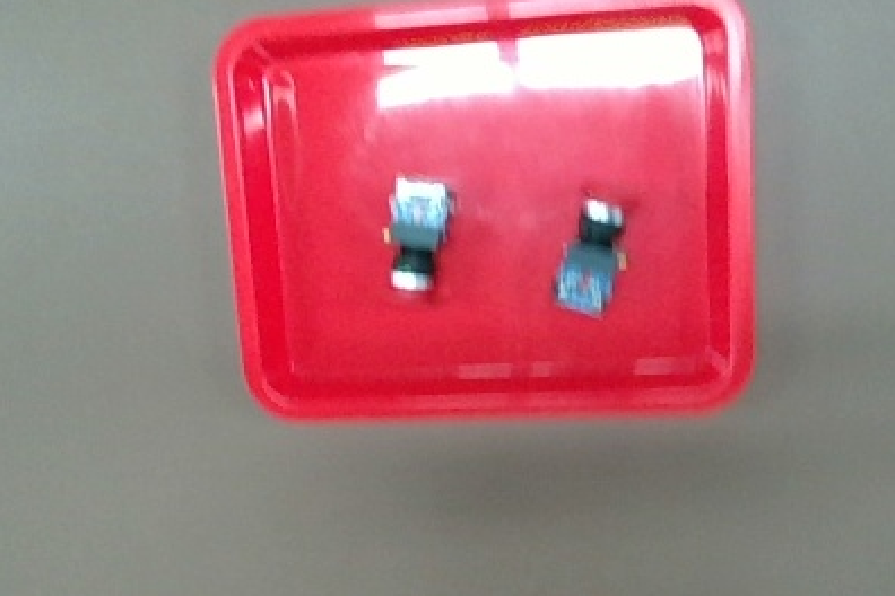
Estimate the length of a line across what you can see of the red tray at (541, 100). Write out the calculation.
Physical size: about 32.8 cm
Opposite edges: (232, 231), (750, 188)
Apparent size = sqrt((750 - 232)^2 + (231 - 188)^2) = 520 px
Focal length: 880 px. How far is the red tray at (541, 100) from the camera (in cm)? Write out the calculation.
Depth = focal length * physical size / apparent size = 880 * 32.8 / 520 = 55.5 cm
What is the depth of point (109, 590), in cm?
66.7
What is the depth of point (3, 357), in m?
0.65
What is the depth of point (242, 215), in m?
0.57
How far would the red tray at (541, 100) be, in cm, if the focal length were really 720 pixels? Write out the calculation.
Depth = focal length * physical size / apparent size = 720 * 32.8 / 520 = 45.4 cm
